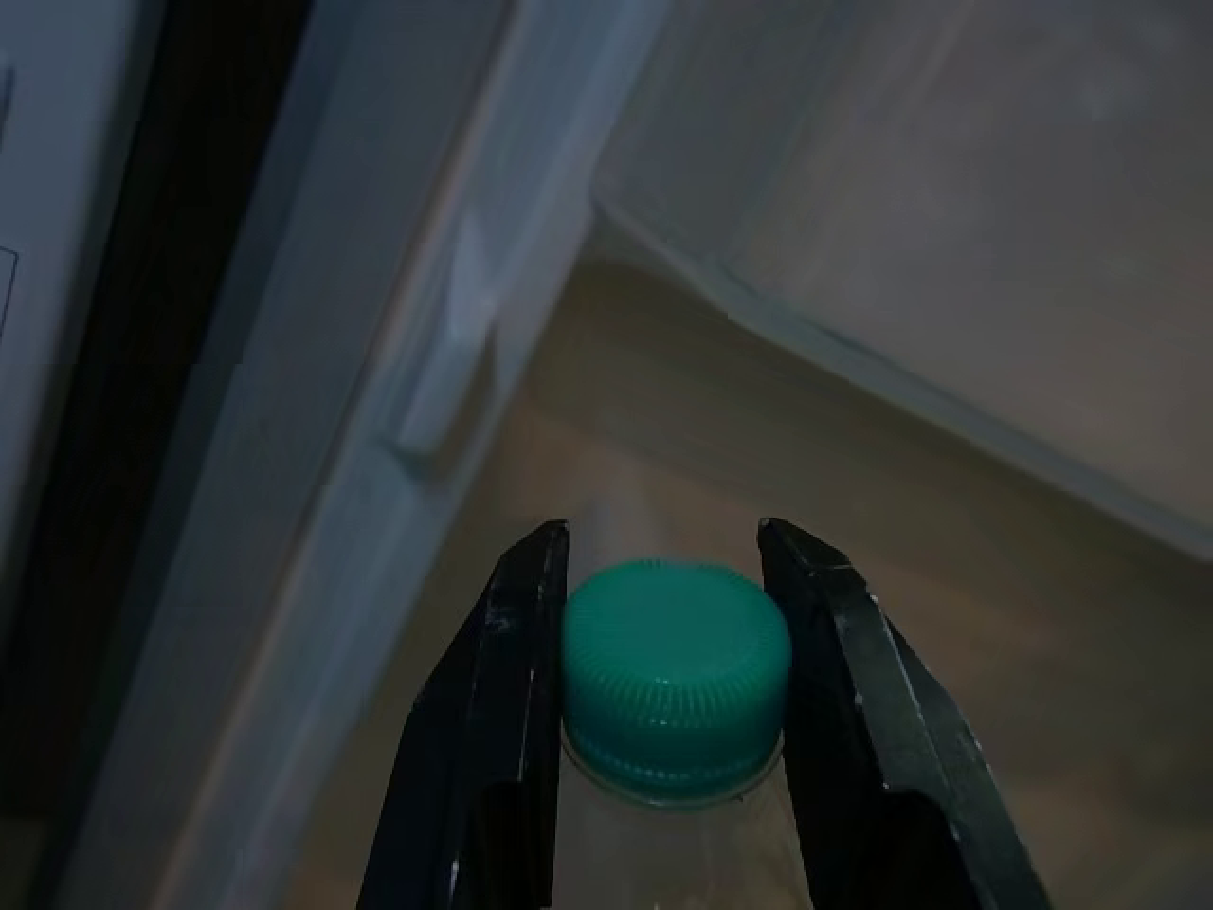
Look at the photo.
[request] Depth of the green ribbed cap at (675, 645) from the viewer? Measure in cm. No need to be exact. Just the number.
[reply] 8
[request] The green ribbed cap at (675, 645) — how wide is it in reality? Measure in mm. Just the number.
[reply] 24
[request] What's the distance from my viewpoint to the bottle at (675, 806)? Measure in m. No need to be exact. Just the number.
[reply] 0.08
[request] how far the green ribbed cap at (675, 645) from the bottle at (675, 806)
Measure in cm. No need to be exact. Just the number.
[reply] 2
